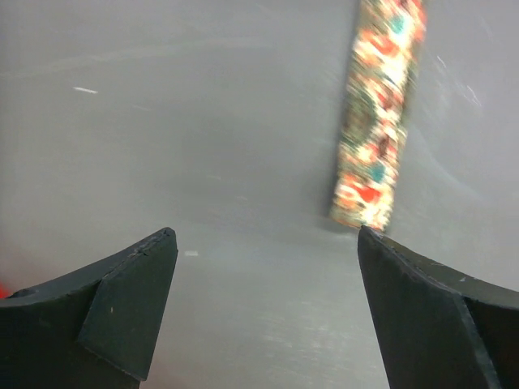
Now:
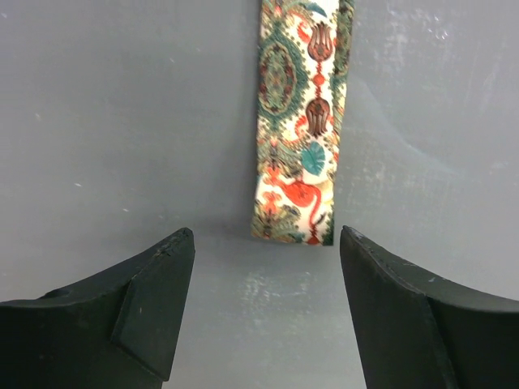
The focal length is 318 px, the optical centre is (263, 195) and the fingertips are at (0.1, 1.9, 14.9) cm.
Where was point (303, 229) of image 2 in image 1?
[366, 217]
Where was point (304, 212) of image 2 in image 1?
[368, 206]
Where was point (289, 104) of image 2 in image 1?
[364, 136]
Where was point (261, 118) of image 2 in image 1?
[343, 143]
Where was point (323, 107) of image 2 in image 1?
[387, 140]
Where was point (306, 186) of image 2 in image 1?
[371, 190]
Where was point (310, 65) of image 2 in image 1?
[381, 113]
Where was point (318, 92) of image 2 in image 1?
[384, 130]
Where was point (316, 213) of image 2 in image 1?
[377, 208]
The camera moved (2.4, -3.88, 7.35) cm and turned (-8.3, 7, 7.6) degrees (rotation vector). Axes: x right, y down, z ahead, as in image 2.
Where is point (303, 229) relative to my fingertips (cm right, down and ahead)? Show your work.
Match in image 1: (366, 217)
Lens distortion: small
With the camera's turn undone = (366, 217) rotated by (8.3, -7, -7.6) degrees = (324, 160)
Disparity in y = 160 - 229 = -69 px
Pixels from centre = 160 - 195 = -35 px
Depth = (focal length * move down - pixels from centre * move ahead) / disparity = (318 * (-3.88) - (-35) * 7.35) / (-69) = (-1233.84 - (-257.25)) / (-69) = -976.59 / (-69) = 14.2 cm
Right of the camera = (x - centre x) * depth / focal length = (303 - 263) * 14.2 / 318 = 1.8 cm
Down from the camera = (y - centre y) * depth / focal length = (229 - 195) * 14.2 / 318 = 1.5 cm
Offset = (right, down, depth) - fingertips = (1.8, 1.5, 14.2) - (0.1, 1.9, 14.9) = (1.7, -0.4, -0.7) cm
Between the fingers? yes
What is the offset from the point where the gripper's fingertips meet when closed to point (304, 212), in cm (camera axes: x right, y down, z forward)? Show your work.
Match in image 1: (368, 206)
Lens distortion: small
With the camera's turn undone = (368, 206) rotated by (8.3, -7, -7.6) degrees = (325, 149)
Disparity in y = 149 - 212 = -63 px
Pixels from centre = 149 - 195 = -46 px
Depth = (focal length * move down - pixels from centre * move ahead) / disparity = (318 * (-3.88) - (-46) * 7.35) / (-63) = (-1233.84 - (-338.1)) / (-63) = -895.74 / (-63) = 14.2 cm
Right of the camera = (x - centre x) * depth / focal length = (304 - 263) * 14.2 / 318 = 1.8 cm
Down from the camera = (y - centre y) * depth / focal length = (212 - 195) * 14.2 / 318 = 0.8 cm
Offset = (right, down, depth) - fingertips = (1.8, 0.8, 14.2) - (0.1, 1.9, 14.9) = (1.7, -1.1, -0.7) cm
Between the fingers? maybe
